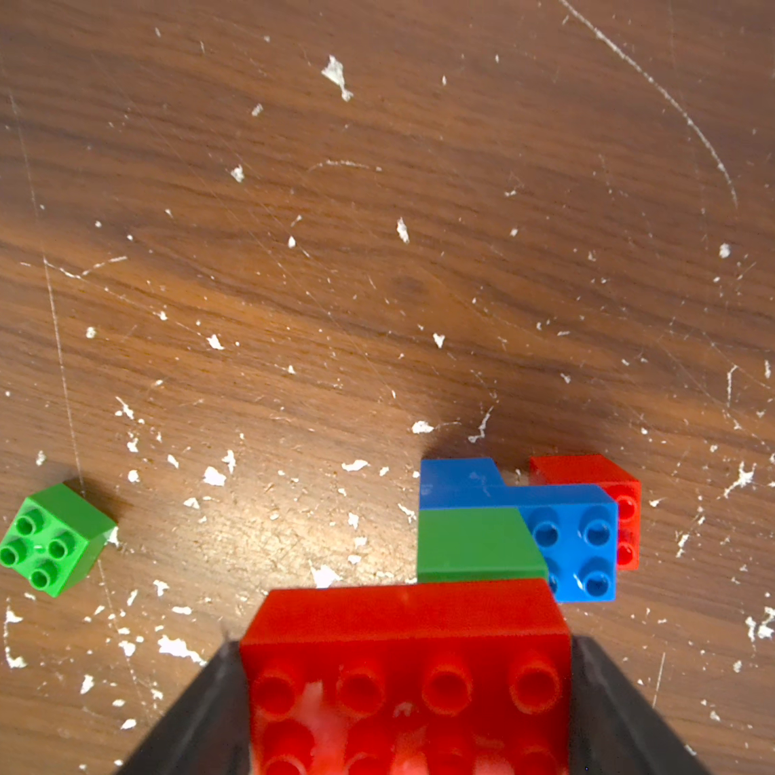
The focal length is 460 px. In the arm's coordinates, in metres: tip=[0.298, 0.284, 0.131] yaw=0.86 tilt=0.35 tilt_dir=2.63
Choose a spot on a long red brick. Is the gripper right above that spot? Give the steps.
Long red brick: pixel (404, 712)
Where the gripper would land: (397, 671)
Error right in the picture ≈ 0.002 m
Error up in the picture ≈ 0.001 m
Picture right, in the arm's axes = (cos(yaw), sin(yaw)) = (cos(0.86), sin(0.86)) = (0.652, 0.758)
Picture up, in the arm's axes = (-sin(yaw), cos(yaw)) = (-0.758, 0.652)
Move = error right × picture right + error up × picture up = 0.002 × (0.652, 0.758) + 0.001 × (-0.758, 0.652) = (0.001, 0.002) m
Goal = tip + move = (0.298, 0.284) + (0.001, 0.002) = (0.299, 0.286) m
Distance to move = √(0.001² + 0.002²) = 0.002 m
Lined up (within 0.02 m)? 0.002 < 0.02, so yes
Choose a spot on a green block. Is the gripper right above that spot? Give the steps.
Green block: pixel (475, 542)
Where the gripper would land: (397, 671)
Error right in the picture ≈ 0.018 m
Error up in the picture ≈ 0.016 m
Picture right, in the arm's axes = (cos(yaw), sin(yaw)) = (cos(0.86), sin(0.86)) = (0.652, 0.758)
Picture up, in the arm's axes = (-sin(yaw), cos(yaw)) = (-0.758, 0.652)
Move = error right × picture right + error up × picture up = 0.018 × (0.652, 0.758) + 0.016 × (-0.758, 0.652) = (0.000, 0.024) m
Goal = tip + move = (0.298, 0.284) + (0.000, 0.024) = (0.298, 0.308) m
Distance to move = √(0.000² + 0.024²) = 0.024 m
Lined up (within 0.02 m)? 0.024 ≥ 0.02, so no
